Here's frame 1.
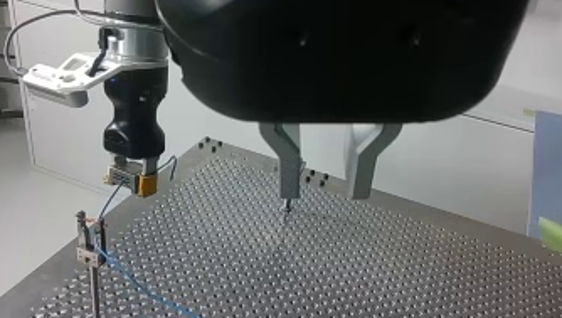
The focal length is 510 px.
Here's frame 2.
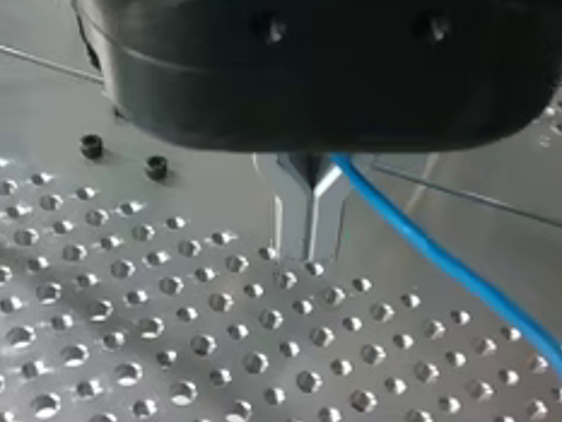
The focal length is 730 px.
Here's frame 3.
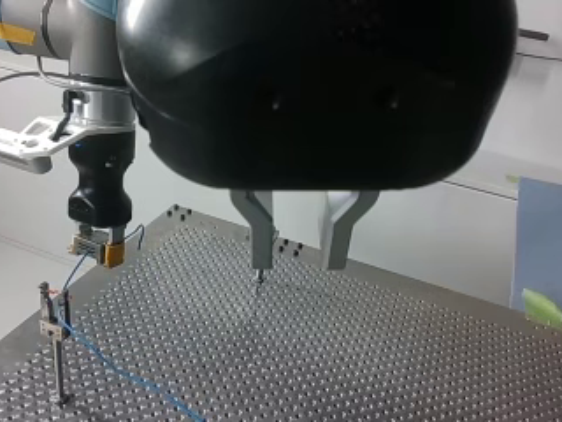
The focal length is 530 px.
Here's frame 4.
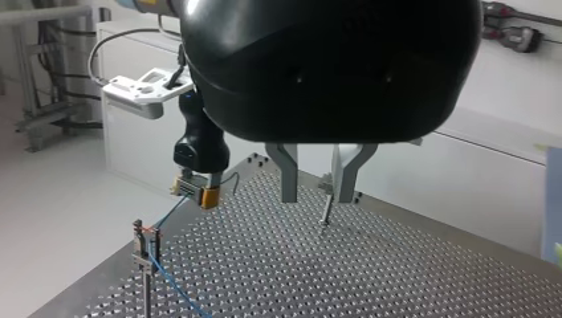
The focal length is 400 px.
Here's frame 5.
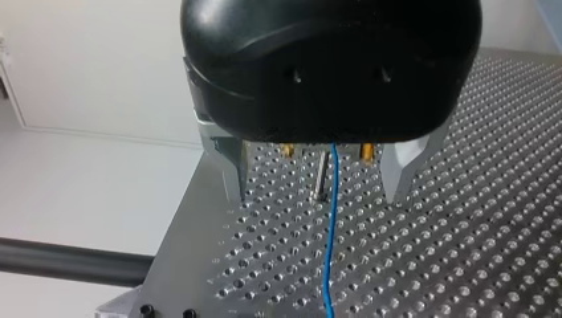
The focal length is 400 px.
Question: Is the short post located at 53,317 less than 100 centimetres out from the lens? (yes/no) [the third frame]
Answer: yes

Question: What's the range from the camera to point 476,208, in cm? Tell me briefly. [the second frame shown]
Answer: Measured from the camera, point 476,208 is 33.8 centimetres away.

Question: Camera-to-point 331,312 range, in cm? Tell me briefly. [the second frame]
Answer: The distance between the lens and point 331,312 is 28.5 centimetres.

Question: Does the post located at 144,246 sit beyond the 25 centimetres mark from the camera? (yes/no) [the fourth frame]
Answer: yes

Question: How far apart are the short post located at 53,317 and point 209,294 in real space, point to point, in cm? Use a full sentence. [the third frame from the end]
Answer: The vector from the short post located at 53,317 to point 209,294 has a length of 31.9 centimetres.

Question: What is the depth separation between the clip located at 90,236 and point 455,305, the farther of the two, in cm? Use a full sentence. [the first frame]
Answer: Relative to the camera, point 455,305 is deeper than the clip located at 90,236 by 18.5 centimetres.

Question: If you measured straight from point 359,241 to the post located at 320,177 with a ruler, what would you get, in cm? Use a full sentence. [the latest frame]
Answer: In the real scene, point 359,241 and the post located at 320,177 are separated by 7.3 centimetres, point to point.

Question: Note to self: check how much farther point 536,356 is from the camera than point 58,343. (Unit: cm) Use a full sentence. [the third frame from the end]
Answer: Seen from the camera, point 536,356 lies further off than point 58,343 by about 26.5 centimetres.

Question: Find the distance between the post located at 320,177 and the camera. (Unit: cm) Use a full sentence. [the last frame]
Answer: The estimated depth of the post located at 320,177 from the camera is 39.2 centimetres.

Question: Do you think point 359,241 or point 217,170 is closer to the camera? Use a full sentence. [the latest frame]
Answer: Of point 359,241 and point 217,170, the lower depth value goes to point 359,241.

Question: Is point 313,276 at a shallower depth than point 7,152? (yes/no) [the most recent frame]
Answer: yes

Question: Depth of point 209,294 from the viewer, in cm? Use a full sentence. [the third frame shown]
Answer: Judging by eye, point 209,294 is 85.4 centimetres from the camera.

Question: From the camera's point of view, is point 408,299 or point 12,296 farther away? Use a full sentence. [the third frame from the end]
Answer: Of the pair point 12,296 and point 408,299, the one farther out is point 12,296.

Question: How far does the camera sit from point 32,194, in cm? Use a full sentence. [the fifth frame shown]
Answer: Judging by eye, point 32,194 is 134.2 centimetres from the camera.

